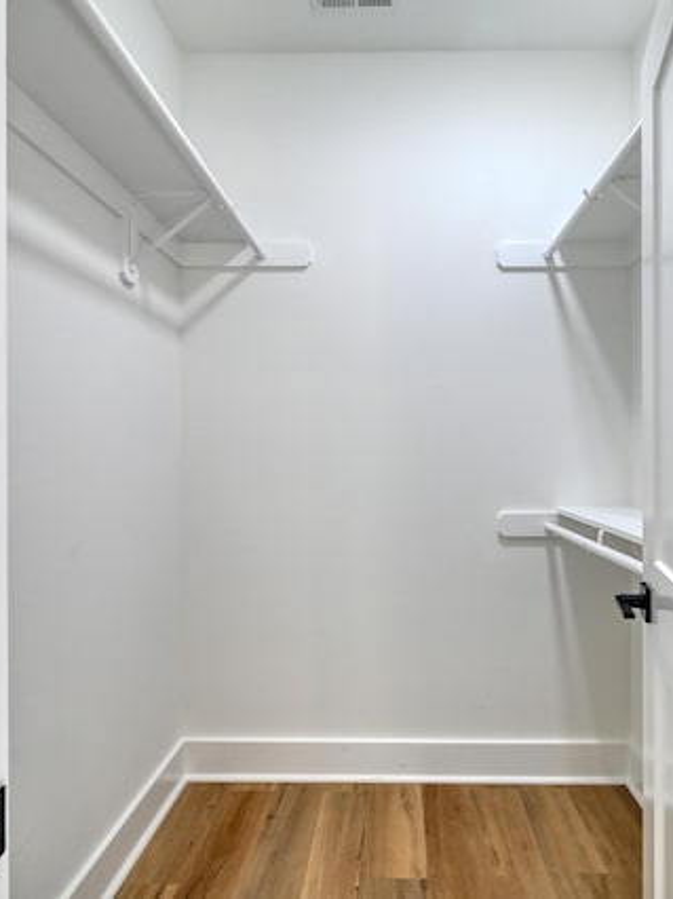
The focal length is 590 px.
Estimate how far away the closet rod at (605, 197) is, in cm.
156.3
